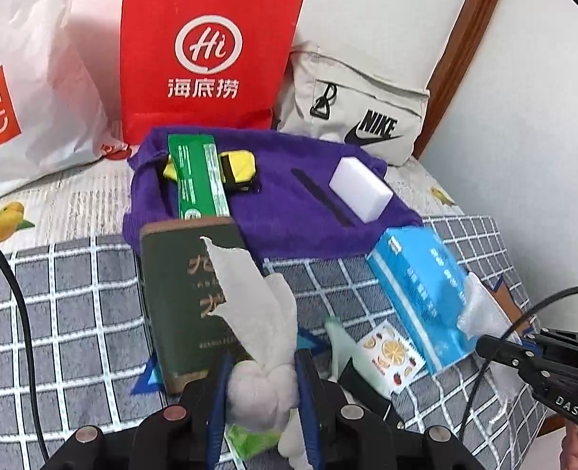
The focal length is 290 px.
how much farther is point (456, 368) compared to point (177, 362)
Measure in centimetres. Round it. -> 13 cm
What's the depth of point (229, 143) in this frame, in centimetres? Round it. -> 40 cm
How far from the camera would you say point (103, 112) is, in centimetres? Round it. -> 32 cm
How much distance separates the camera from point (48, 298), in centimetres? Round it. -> 18 cm
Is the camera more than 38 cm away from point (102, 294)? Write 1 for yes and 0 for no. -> 0
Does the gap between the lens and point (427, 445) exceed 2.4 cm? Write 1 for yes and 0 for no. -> 1
